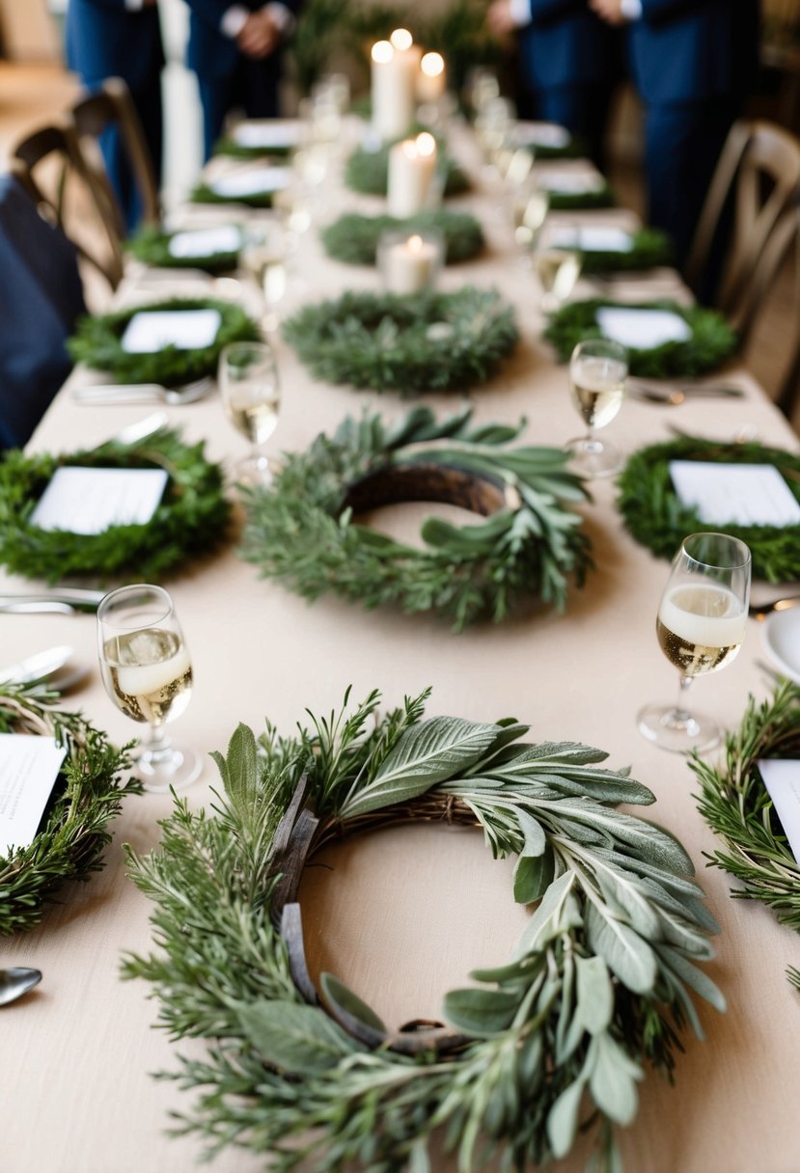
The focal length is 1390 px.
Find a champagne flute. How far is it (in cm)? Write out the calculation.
Position in the image: (698, 633)
Endpoints: (673, 750), (719, 533)
Apparent span = sqrt((719 - 673)^2 + (750 - 533)^2) = 222 px
Actual span: about 16.2 cm
Distance from the camera = focal length * actual span / apparent span = 1390 * 16.2 / 222 = 101.4 cm
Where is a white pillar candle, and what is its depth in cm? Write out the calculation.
Position in the image: (391, 93)
Endpoints: (387, 41), (396, 137)
Apparent span = sqrt((396 - 387)^2 + (137 - 41)^2) = 96 px
Actual span: about 15.7 cm
Distance from the camera = focal length * actual span / apparent span = 1390 * 15.7 / 96 = 227.3 cm
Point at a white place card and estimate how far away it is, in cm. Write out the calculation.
Position in the image: (98, 499)
Endpoints: (34, 509), (165, 487)
Apparent span = sqrt((165 - 34)^2 + (509 - 487)^2) = 133 px
Actual span: about 12.1 cm
Distance from the camera = focal length * actual span / apparent span = 1390 * 12.1 / 133 = 126.5 cm
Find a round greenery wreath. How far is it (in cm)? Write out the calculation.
Position in the image: (452, 555)
Endpoints: (248, 513), (578, 525)
Apparent span = sqrt((578 - 248)^2 + (525 - 513)^2) = 330 px
Actual span: about 27.2 cm
Distance from the camera = focal length * actual span / apparent span = 1390 * 27.2 / 330 = 114.6 cm
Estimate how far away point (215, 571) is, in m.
1.206
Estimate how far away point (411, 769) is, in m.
0.947
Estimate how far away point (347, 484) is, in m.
1.194
